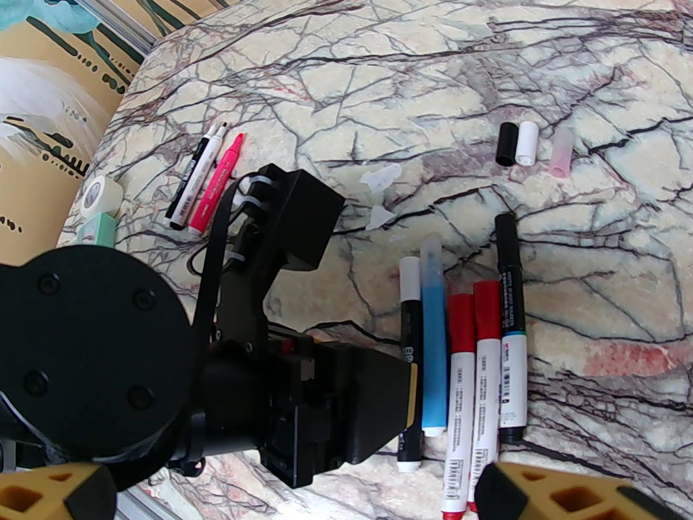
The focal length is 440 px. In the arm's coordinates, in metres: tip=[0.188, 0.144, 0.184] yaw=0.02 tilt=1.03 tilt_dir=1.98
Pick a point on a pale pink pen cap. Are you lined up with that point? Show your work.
Pale pink pen cap: at (564, 137)
Where the gripper would land if lowered vertically: (464, 438)
Offset right in the picture ≈ 0.104 m
Offset up in the picture ≈ 0.187 m
Picture right, in the arm's axes = (cos(yaw), sin(yaw)) = (cos(0.02), sin(0.02)) = (1.000, 0.020)
Picture up, in the arm's axes = (-sin(yaw), cos(yaw)) = (-0.020, 1.000)
Move = offset right × picture right + offset up × picture up = 0.104 × (1.000, 0.020) + 0.187 × (-0.020, 1.000) = (0.100, 0.189) m
New position = tip + move = (0.188, 0.144) + (0.100, 0.189) = (0.288, 0.333) m
Length of the move = √(0.100² + 0.189²) = 0.214 m
Lined up (within 0.02 m)? 0.214 ≥ 0.02, so no
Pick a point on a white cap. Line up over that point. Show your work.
White cap: at (529, 132)
Where the gripper would land if lowered vertically: (464, 438)
Offset right in the picture ≈ 0.079 m
Offset up in the picture ≈ 0.195 m
Picture right, in the arm's axes = (cos(yaw), sin(yaw)) = (cos(0.02), sin(0.02)) = (1.000, 0.020)
Picture up, in the arm's axes = (-sin(yaw), cos(yaw)) = (-0.020, 1.000)
Move = offset right × picture right + offset up × picture up = 0.079 × (1.000, 0.020) + 0.195 × (-0.020, 1.000) = (0.075, 0.197) m
New position = tip + move = (0.188, 0.144) + (0.075, 0.197) = (0.263, 0.341) m
Length of the move = √(0.075² + 0.197²) = 0.211 m
Lined up to begin with (within 0.02 m)? 0.211 ≥ 0.02, so no
